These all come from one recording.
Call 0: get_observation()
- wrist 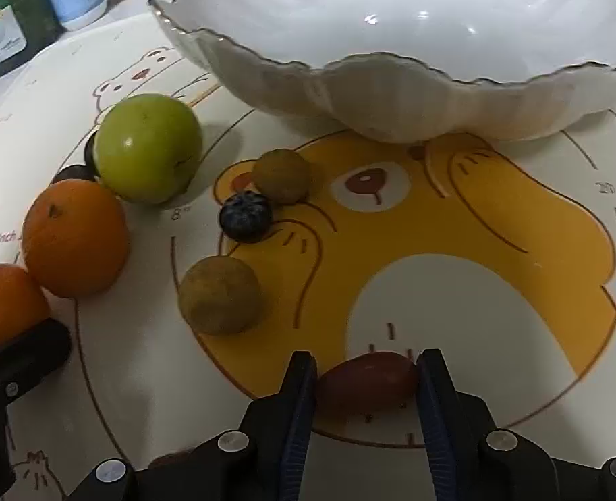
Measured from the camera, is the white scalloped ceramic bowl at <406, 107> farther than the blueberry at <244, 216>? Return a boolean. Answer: false
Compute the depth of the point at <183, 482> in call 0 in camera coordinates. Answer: 6.5 cm
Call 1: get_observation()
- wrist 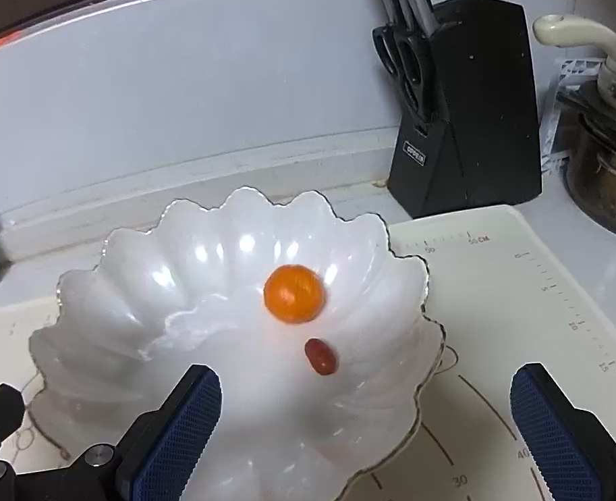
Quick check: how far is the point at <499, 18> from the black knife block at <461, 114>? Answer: 9.7 cm
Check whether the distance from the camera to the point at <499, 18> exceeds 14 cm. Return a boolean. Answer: true
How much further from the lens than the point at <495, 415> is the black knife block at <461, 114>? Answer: 9.2 cm
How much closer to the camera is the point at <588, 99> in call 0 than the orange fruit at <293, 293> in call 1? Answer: 20.5 cm
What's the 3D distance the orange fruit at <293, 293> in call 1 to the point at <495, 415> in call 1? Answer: 17.4 cm
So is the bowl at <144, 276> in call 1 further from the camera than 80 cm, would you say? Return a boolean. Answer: false
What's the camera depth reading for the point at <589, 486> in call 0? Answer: 5.6 cm
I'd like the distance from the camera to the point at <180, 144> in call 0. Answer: 15.8 cm
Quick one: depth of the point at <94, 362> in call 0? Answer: 14.3 cm
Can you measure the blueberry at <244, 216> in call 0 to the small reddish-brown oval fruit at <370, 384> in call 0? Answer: 7.7 cm
